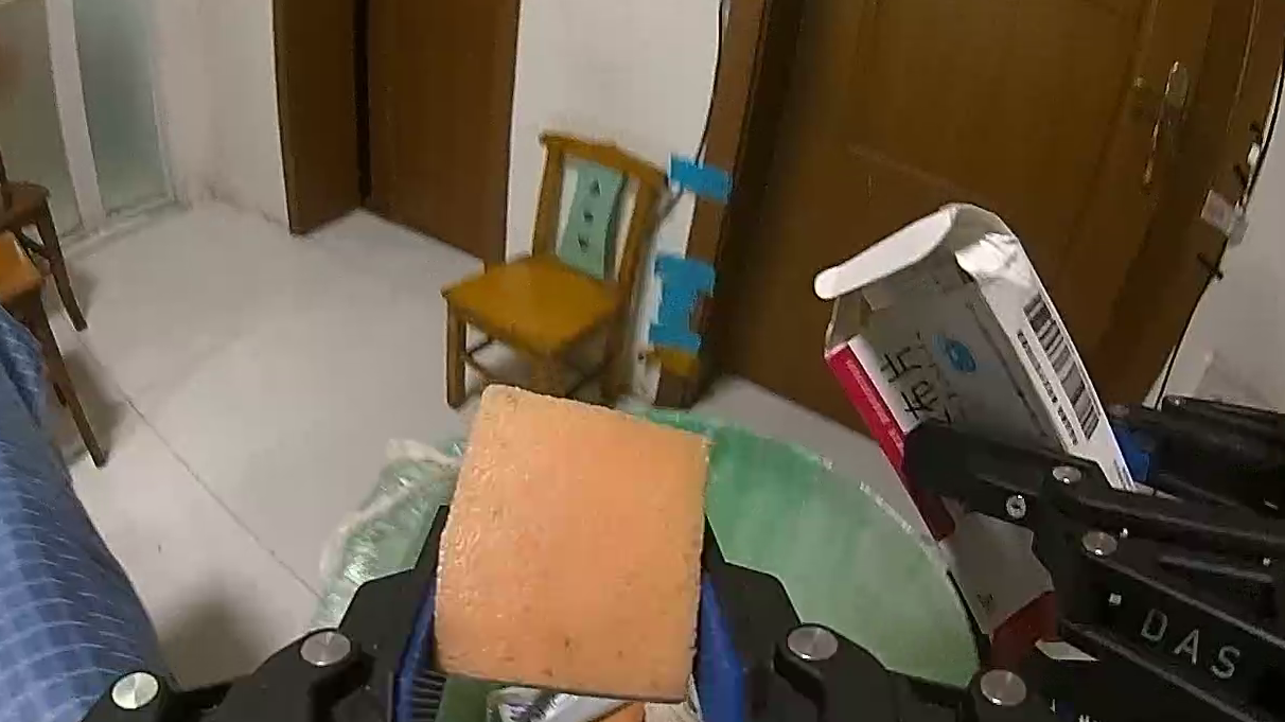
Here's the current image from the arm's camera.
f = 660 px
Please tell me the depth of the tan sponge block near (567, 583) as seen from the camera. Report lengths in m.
0.096 metres.

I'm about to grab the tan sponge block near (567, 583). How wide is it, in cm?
4.0 centimetres.

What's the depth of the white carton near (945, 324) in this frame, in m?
0.129 metres.

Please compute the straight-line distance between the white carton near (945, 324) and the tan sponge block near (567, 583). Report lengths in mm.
100 millimetres.

